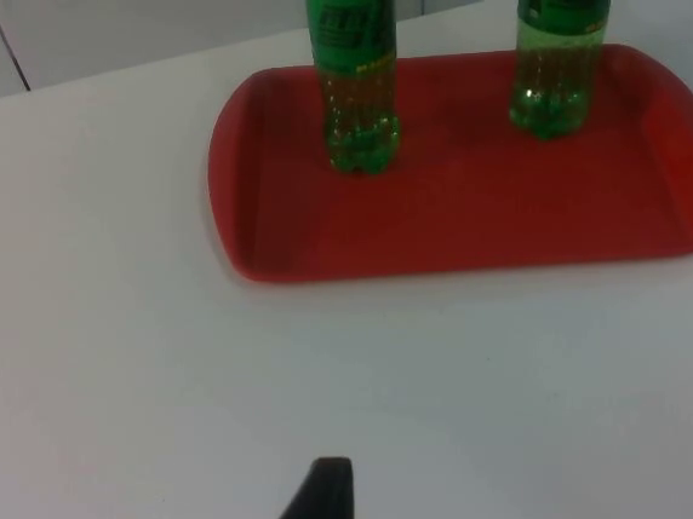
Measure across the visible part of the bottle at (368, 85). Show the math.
Actual span ≈ 5.3 cm
Edges: (321, 87), (394, 85)
Span in the image = √((394 − 321)² + (87 − 85)²) = 73 px
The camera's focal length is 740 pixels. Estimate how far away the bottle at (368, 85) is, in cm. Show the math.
Depth = focal length × actual span / span in the image = 740 × 5.3 / 73 = 53.7 cm
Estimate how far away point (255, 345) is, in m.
0.490
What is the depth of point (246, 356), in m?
0.485
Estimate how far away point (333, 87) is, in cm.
53.5
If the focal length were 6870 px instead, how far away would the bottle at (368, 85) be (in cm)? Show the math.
Depth = focal length × actual span / span in the image = 6870 × 5.3 / 73 = 498.8 cm
